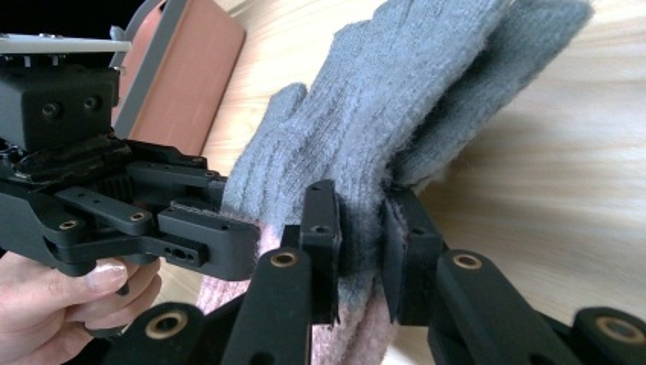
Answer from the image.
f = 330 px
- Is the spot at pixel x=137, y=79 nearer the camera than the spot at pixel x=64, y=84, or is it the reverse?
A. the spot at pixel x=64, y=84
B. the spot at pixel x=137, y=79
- A
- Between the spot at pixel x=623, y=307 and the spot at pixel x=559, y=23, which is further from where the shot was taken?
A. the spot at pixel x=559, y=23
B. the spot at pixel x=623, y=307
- B
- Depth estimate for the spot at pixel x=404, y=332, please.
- 6 inches.
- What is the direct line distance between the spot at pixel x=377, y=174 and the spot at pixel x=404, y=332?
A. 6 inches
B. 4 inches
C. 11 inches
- B
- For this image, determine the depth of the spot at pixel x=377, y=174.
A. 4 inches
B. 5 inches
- A
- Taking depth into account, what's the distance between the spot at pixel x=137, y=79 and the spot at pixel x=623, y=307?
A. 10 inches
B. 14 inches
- B
